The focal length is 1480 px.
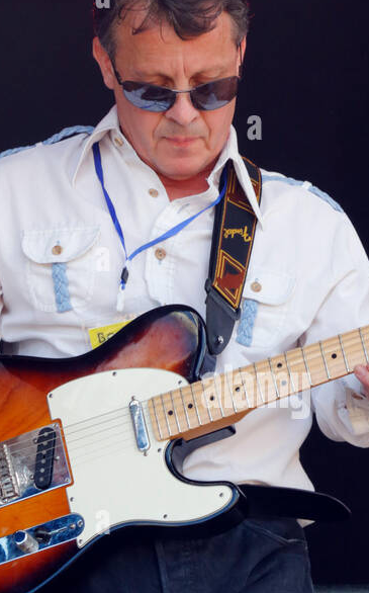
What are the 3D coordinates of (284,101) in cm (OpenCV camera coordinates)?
(26, -51, 396)

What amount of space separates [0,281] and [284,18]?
5.25 feet

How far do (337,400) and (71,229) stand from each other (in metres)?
0.56

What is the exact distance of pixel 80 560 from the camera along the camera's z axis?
7.58ft

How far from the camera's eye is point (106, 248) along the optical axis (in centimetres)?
262

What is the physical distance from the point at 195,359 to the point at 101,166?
482mm

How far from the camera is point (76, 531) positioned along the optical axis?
2.36 m

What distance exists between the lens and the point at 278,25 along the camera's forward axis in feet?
13.1

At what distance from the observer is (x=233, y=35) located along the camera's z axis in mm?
2614

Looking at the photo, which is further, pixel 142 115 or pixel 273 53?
pixel 273 53

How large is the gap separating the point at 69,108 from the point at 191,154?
1365 millimetres

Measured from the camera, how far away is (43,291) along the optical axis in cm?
260

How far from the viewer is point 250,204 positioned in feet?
8.66

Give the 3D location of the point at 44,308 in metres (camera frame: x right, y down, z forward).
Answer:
(-0.24, 0.02, 2.59)

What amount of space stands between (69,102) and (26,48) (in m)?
0.18

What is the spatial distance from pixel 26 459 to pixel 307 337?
545mm

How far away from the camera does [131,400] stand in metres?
2.43

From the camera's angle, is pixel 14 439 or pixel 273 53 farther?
pixel 273 53

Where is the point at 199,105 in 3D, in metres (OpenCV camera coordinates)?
(0.03, -0.32, 2.57)

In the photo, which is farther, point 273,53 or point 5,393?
point 273,53

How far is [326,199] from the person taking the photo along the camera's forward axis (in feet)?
9.06
